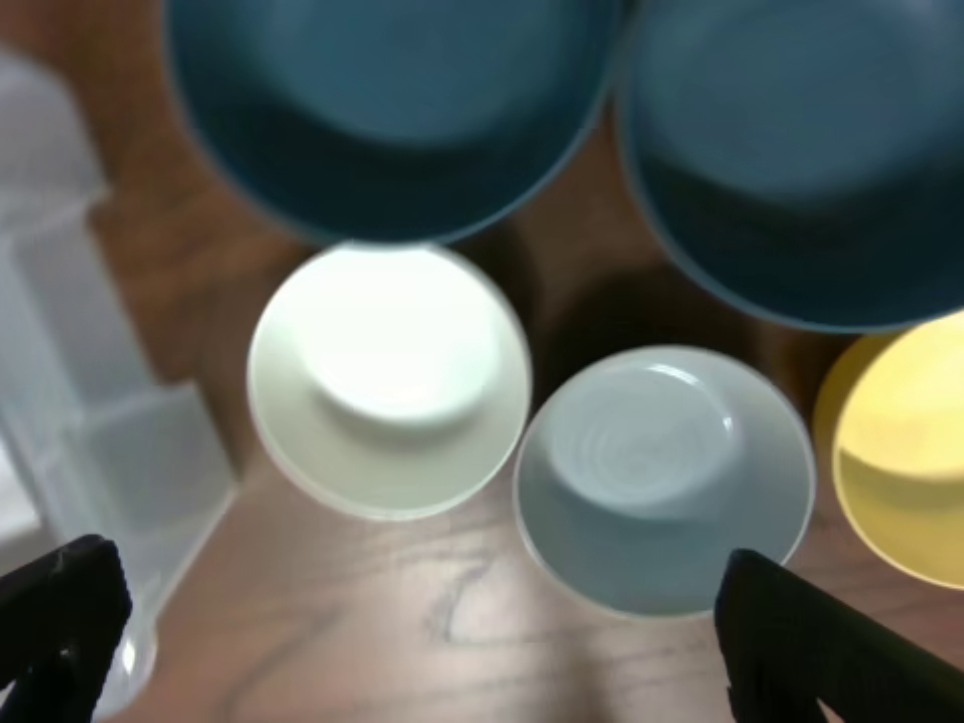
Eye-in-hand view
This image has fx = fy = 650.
Operator: From the end effector's own viewpoint, up or down to point at the dark blue bowl at pixel [840, 123]?
Robot: up
Operator: Need the left-right offset of the dark blue bowl at pixel [840, 123] wrt the fingertips. Report lengths in centimetres.
Robot: right: 18.0 cm
Operator: After going 50 cm forward, am I still short of the dark blue bowl at pixel [840, 123]?
Robot: no
